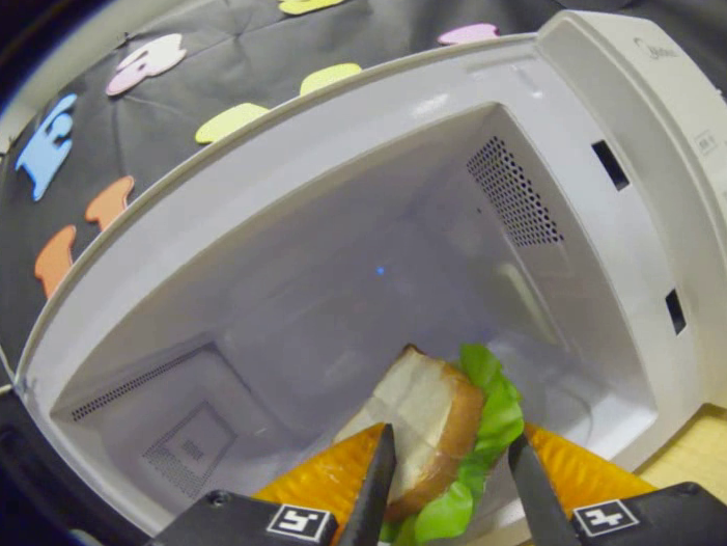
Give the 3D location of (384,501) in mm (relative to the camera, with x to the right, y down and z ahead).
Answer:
(2, 85, 85)

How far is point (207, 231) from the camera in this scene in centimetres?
9.7

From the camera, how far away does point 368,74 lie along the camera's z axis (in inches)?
3.57

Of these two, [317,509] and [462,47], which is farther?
[462,47]

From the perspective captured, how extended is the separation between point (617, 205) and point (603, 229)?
0.014 m

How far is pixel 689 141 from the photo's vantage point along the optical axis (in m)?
0.064

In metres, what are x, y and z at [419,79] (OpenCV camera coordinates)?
(0.014, -0.074, 0.093)

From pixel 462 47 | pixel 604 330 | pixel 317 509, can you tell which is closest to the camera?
pixel 317 509

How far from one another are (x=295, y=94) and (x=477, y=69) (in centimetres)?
61.6

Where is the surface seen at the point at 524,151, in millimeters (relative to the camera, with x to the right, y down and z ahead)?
(55, -52, 102)

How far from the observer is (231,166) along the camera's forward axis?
95 millimetres

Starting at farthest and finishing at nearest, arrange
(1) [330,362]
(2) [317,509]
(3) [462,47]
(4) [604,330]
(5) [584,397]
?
1. (1) [330,362]
2. (5) [584,397]
3. (4) [604,330]
4. (3) [462,47]
5. (2) [317,509]

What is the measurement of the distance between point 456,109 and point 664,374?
158 mm

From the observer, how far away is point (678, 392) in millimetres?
98

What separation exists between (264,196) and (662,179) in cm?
14.0

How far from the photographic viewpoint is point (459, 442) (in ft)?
0.328

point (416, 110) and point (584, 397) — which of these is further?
point (584, 397)

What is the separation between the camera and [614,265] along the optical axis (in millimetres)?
97

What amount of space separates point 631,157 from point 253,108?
0.653 m

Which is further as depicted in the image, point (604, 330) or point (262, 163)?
point (604, 330)

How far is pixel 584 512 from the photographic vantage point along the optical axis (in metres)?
0.044

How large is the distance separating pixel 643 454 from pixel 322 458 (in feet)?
0.540

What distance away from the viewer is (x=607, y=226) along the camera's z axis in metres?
0.096
